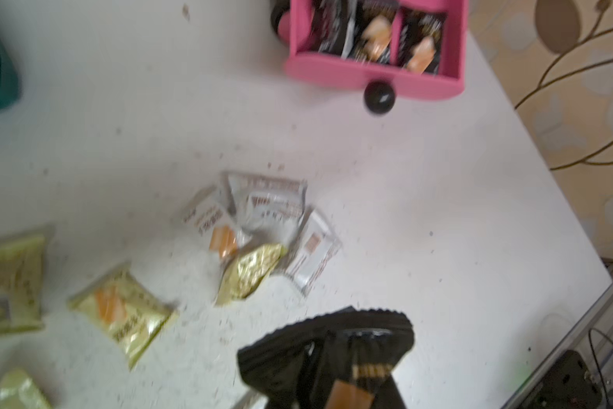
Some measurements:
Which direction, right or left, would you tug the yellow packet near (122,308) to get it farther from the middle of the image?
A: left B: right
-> A
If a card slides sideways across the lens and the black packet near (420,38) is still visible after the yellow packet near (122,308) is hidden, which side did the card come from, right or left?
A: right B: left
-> B
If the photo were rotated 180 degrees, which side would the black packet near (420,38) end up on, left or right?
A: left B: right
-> A
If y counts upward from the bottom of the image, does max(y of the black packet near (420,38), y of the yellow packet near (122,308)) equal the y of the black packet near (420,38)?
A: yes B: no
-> A
